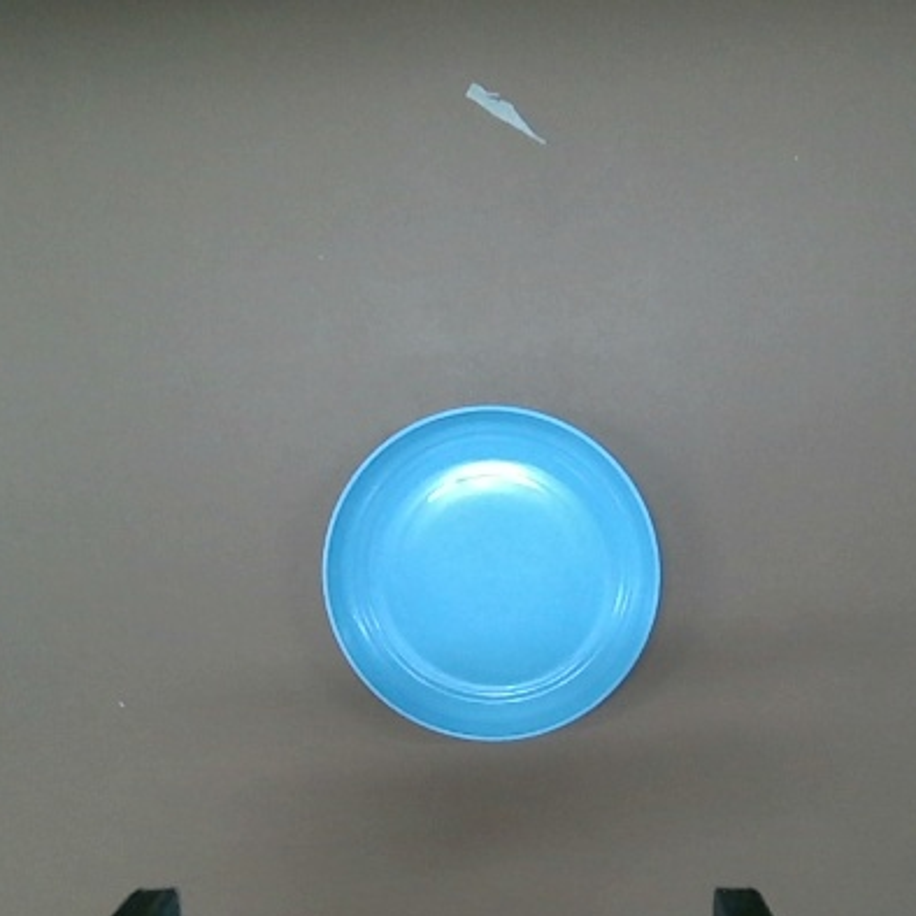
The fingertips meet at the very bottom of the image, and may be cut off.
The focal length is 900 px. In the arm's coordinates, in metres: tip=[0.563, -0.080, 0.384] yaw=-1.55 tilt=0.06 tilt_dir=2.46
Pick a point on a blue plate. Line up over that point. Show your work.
Blue plate: pixel (491, 556)
Spot straight below the gripper: (515, 584)
Error right in the image ≈ -0.014 m
Error up in the image ≈ 0.017 m
Image right, in the arm's axes = (cos(yaw), sin(yaw)) = (cos(-1.55), sin(-1.55)) = (0.021, -1.000)
Image up, in the arm's axes = (-sin(yaw), cos(yaw)) = (1.000, 0.021)
Move = error right · image right + error up · image up = -0.014 · (0.021, -1.000) + 0.017 · (1.000, 0.021) = (0.017, 0.014) m
New position = tip + move = (0.563, -0.080) + (0.017, 0.014) = (0.580, -0.066) m
Distance to move = √(0.017² + 0.014²) = 0.022 m
Lined up to begin with (within 0.02 m)? 0.022 ≥ 0.02, so no
